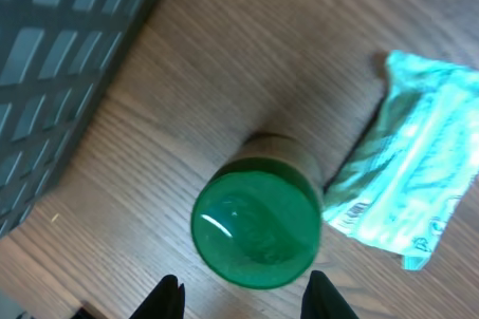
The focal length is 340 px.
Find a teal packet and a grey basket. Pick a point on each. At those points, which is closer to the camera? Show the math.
Teal packet: pixel (450, 114), depth ≈ 18.1 cm
Grey basket: pixel (8, 49), depth ≈ 12.3 cm
Depths: 12.3 < 18.1
Closer: grey basket
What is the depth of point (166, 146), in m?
0.263
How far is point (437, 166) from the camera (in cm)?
19.1
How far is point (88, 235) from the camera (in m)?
0.311
